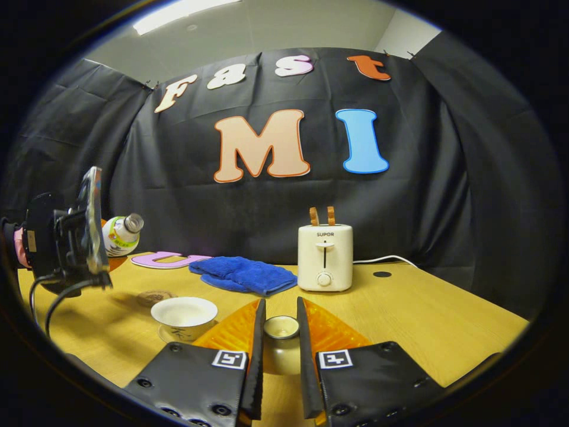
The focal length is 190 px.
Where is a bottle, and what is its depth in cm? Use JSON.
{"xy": [121, 229], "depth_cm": 24.6}
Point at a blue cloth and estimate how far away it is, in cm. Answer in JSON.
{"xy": [234, 273], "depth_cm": 49.5}
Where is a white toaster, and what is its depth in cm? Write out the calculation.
Position in the image: (323, 257)
Edge pixels: (297, 257), (352, 257)
Apparent size = 352 - 297 = 55 px
Actual size ≈ 12.8 cm
Depth = focal length · actual size / apparent size = 190 · 12.8 / 55 = 44.2 cm
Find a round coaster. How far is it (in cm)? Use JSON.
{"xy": [150, 297], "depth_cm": 31.5}
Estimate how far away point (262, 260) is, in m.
0.743
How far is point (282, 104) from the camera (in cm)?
68.6
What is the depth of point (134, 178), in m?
0.830
